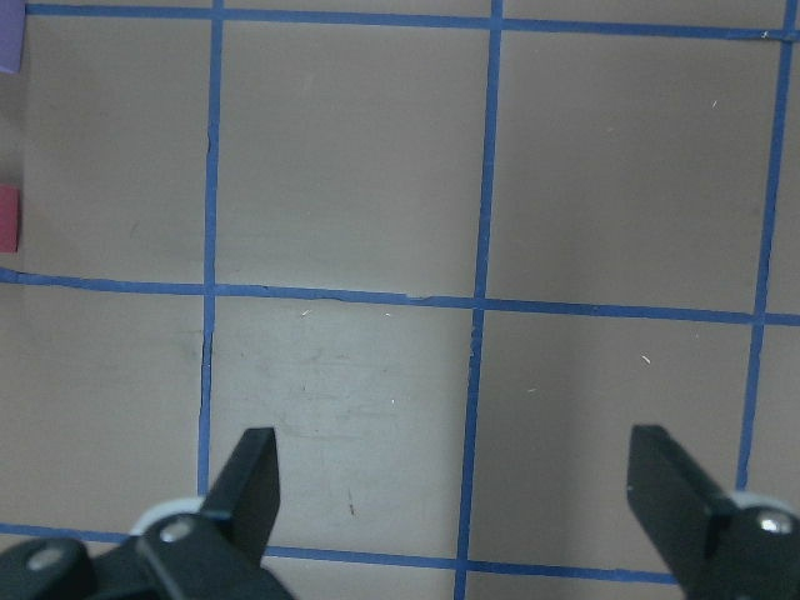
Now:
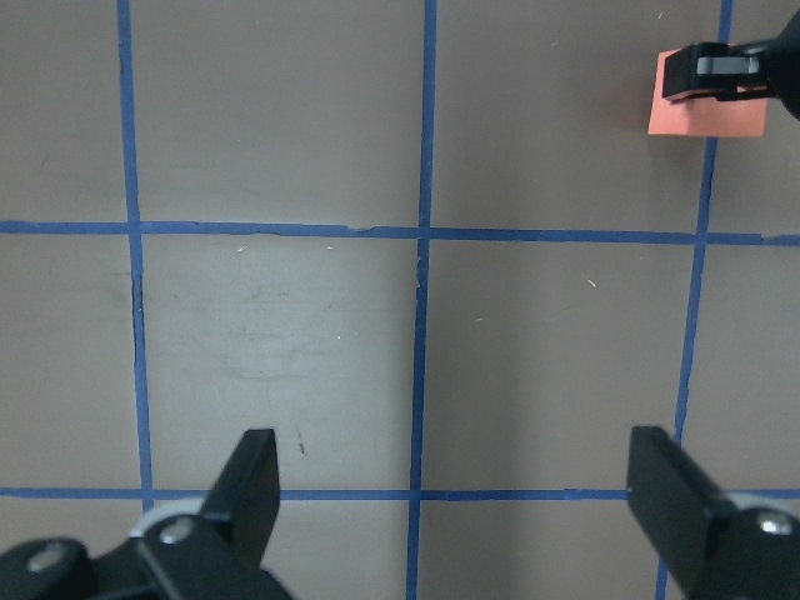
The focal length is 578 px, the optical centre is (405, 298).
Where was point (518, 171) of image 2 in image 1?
[572, 248]
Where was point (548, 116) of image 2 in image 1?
[603, 196]
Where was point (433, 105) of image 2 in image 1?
[491, 184]
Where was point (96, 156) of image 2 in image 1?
[181, 224]
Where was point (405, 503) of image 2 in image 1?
[451, 572]
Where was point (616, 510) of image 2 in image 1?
[670, 596]
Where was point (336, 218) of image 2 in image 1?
[396, 286]
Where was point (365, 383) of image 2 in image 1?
[416, 447]
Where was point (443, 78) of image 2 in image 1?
[502, 159]
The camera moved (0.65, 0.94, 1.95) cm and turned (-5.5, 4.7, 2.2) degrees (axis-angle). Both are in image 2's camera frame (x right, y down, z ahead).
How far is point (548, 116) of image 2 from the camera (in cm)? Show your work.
Match in image 1: (603, 196)
Lens distortion: small
Without the rotation = (603, 196) rotated by (5.5, -4.7, -2.2) degrees = (550, 134)
Disparity in y = 134 − 116 = 18 px
Pixels from centre = 134 − 298 = -164 px
Depth = (focal length × move down − pixels from centre × move ahead) / disparity = (578 × 0.94 − (-164) × 1.95) / 18 = (543.32 − (-319.8)) / 18 = 863.12 / 18 = 48.0 cm
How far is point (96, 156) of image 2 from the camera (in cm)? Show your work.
Match in image 1: (181, 224)
Lens distortion: small
Without the rotation = (181, 224) rotated by (5.5, -4.7, -2.2) degrees = (116, 173)
Disparity in x = 116 − 96 = 20 px
Pixels from centre = 116 − 405 = -289 px
Depth = (focal length × move right − pixels from centre × move ahead) / disparity = (578 × 0.65 − (-289) × 1.95) / 20 = (375.7 − (-563.55)) / 20 = 939.25 / 20 = 47.0 cm
